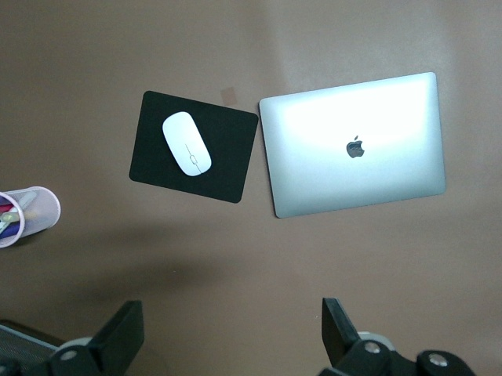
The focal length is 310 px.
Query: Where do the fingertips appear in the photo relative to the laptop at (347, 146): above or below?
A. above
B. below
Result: B. below
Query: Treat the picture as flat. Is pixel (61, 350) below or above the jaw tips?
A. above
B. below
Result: B. below
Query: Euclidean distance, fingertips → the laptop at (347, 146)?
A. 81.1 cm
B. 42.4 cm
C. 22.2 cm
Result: B. 42.4 cm
